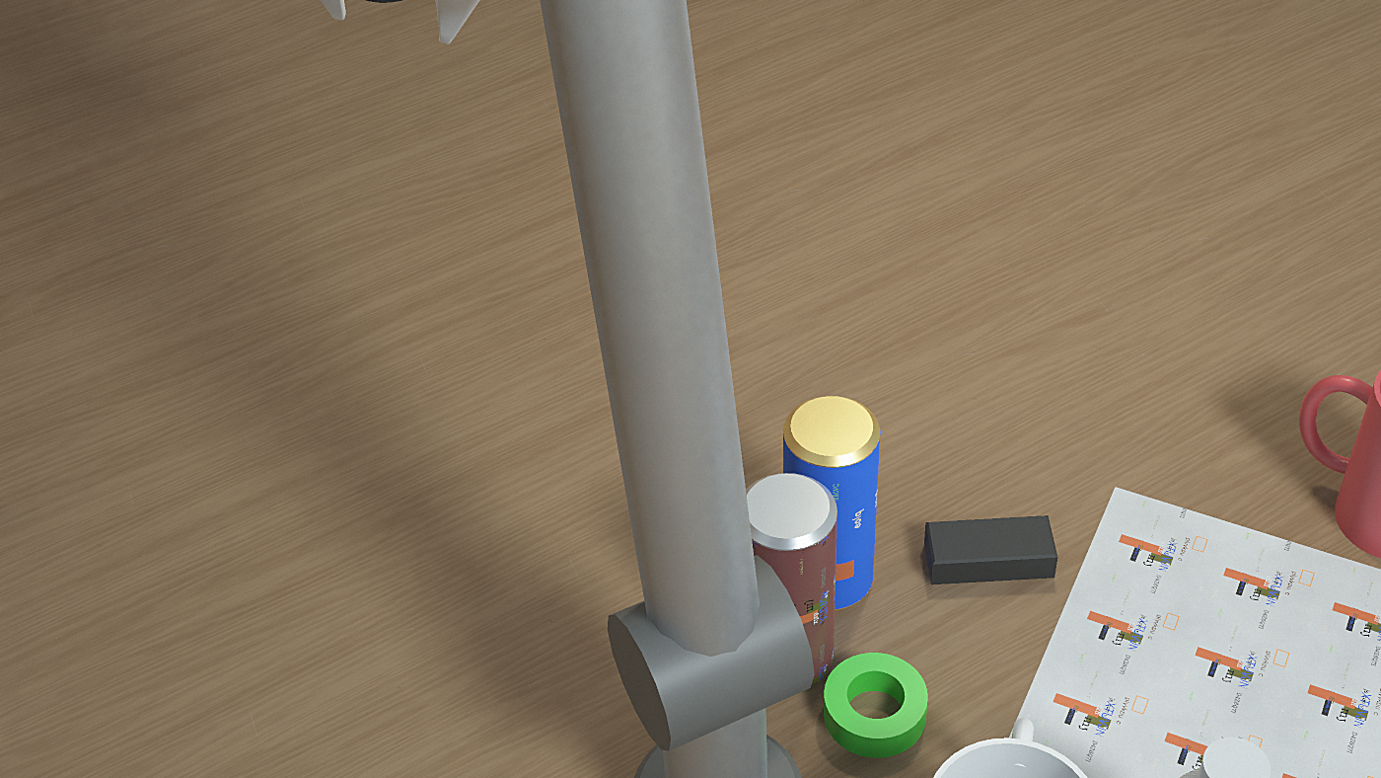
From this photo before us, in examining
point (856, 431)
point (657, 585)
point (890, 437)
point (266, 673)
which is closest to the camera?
point (657, 585)

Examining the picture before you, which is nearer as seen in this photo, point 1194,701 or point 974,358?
point 1194,701

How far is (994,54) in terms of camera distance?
1463 mm

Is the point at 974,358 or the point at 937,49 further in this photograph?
the point at 937,49

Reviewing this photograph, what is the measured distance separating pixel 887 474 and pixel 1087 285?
227mm

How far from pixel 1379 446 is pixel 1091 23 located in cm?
55.7

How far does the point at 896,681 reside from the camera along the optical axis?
102.5 cm

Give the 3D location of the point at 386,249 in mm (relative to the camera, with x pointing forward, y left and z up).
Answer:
(1327, 220, 101)

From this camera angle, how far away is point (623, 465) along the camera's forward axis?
0.79m

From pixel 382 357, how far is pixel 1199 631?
0.56m

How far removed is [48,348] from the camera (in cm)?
126.8

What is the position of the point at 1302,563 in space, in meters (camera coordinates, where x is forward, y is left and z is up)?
(1.092, -0.365, -0.104)

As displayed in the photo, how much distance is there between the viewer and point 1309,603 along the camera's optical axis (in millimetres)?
1071

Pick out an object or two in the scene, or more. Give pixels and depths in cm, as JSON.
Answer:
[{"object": "mug", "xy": [1356, 470], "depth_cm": 107.5}, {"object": "block", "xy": [990, 550], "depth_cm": 108.0}]

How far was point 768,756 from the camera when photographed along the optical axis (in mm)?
972

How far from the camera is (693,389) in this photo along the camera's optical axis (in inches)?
29.44

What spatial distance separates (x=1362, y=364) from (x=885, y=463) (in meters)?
0.33

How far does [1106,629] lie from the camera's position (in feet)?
3.49
